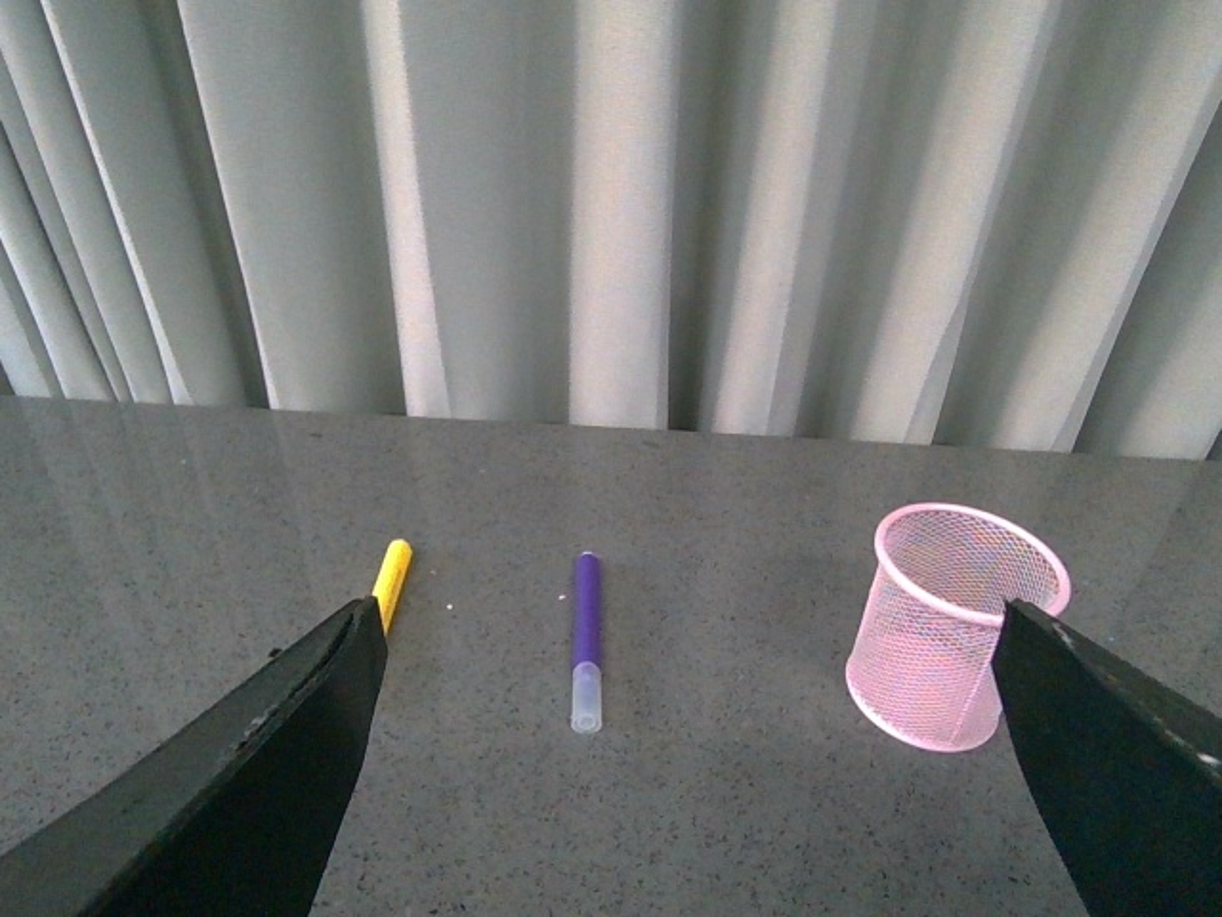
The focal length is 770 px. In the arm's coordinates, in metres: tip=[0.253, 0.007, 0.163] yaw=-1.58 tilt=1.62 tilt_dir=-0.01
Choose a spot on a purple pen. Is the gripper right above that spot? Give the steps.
Purple pen: at (587, 574)
Going straight down, the gripper lands: below the picture
Gap right in the picture ≈ -0.017 m
Gap up in the picture ≈ 0.317 m
Picture right, in the arm's axes = (cos(yaw), sin(yaw)) = (cos(-1.58), sin(-1.58)) = (-0.009, -1.000)
Picture up, in the arm's axes = (-sin(yaw), cos(yaw)) = (1.000, -0.009)
Move = gap right × picture right + gap up × picture up = -0.017 × (-0.009, -1.000) + 0.317 × (1.000, -0.009) = (0.317, 0.014) m
New position = tip + move = (0.253, 0.007) + (0.317, 0.014) = (0.570, 0.021) m
Length of the move = √(0.317² + 0.014²) = 0.317 m
Lined up (within 0.02 m)? 0.317 ≥ 0.02, so no
